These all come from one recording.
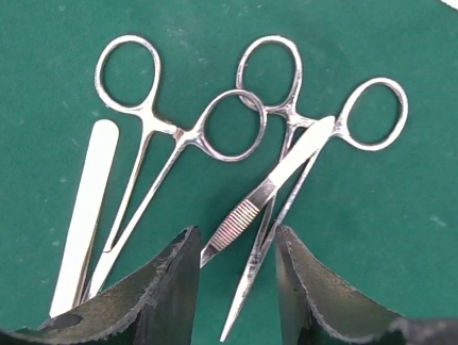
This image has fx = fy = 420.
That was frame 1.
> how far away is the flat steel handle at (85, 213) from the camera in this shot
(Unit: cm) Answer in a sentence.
It's roughly 17.0 centimeters from the lens.
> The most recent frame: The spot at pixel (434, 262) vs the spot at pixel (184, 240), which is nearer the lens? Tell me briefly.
Should be the spot at pixel (184, 240).
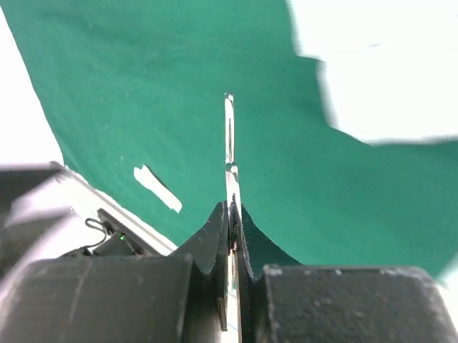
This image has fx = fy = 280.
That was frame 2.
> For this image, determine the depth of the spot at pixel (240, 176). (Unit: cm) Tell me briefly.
Estimated at 26.5 centimeters.
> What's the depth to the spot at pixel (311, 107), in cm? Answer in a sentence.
It's roughly 18.7 centimeters from the lens.
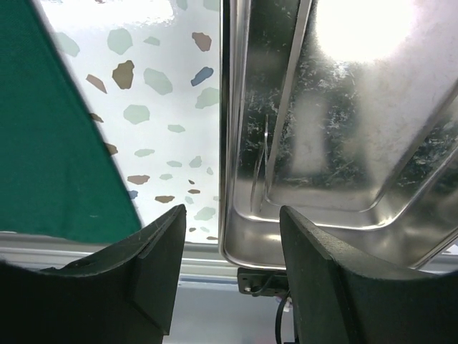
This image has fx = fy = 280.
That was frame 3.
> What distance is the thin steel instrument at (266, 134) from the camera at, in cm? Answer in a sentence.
It's about 18.7 centimeters away.
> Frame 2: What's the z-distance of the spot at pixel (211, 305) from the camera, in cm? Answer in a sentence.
I'd estimate 5.6 centimeters.
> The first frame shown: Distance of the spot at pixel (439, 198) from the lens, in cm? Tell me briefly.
Depth: 16.1 centimeters.
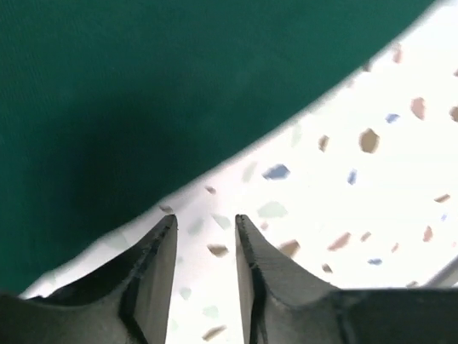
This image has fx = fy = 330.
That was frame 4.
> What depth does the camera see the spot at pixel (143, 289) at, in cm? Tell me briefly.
8.1 centimeters from the camera.
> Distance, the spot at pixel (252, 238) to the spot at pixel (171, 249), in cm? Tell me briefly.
Around 3.4 centimeters, point to point.
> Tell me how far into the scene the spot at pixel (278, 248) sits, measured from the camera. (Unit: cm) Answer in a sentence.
That's 21.2 centimeters.
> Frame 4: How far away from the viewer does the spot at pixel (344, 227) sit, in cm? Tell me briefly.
22.8 centimeters.
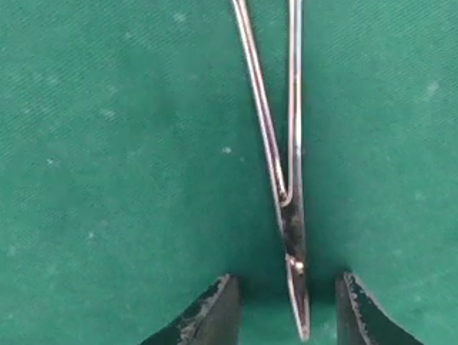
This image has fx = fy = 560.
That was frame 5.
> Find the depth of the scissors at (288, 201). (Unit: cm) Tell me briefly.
13.7 centimeters from the camera.
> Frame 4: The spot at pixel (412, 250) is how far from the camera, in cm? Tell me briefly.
Looks like 27.0 centimeters.
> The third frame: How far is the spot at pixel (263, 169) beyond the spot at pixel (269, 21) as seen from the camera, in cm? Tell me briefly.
7.8 centimeters more distance.
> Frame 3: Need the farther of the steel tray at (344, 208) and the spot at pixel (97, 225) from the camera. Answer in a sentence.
The spot at pixel (97, 225), it's more distant.
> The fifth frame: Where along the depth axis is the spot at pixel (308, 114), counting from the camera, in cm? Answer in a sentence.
It's 12.8 centimeters away.
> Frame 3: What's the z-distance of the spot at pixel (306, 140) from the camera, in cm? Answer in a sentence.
The spot at pixel (306, 140) sits about 18.9 centimeters away.
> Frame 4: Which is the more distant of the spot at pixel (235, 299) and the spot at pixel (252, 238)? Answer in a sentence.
The spot at pixel (235, 299) is the farther one.
